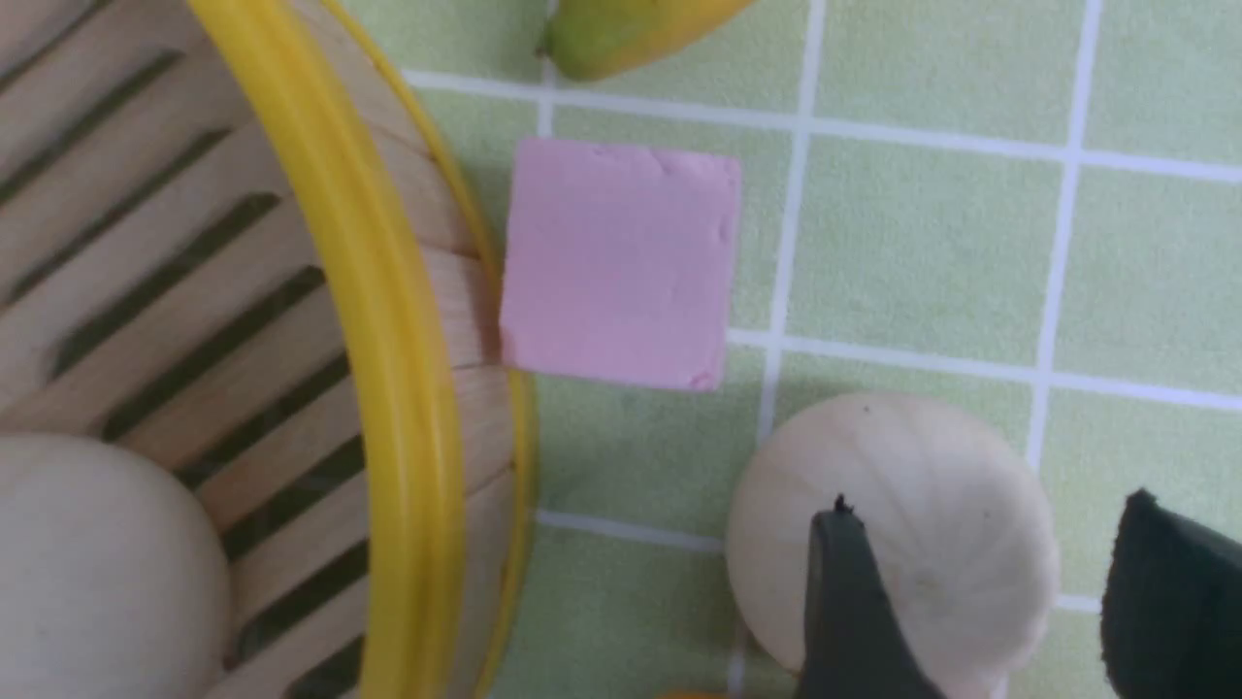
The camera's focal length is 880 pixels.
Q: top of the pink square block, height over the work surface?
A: 3.6 centimetres.
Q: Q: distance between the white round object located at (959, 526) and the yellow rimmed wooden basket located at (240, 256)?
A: 13.1 centimetres.
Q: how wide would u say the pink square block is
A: 3.6 centimetres.
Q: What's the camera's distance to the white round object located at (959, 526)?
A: 14.2 centimetres.
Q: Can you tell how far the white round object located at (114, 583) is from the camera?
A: 13.7 centimetres.
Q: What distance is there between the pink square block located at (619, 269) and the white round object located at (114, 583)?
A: 9.2 centimetres.
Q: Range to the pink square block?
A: 13.9 centimetres.
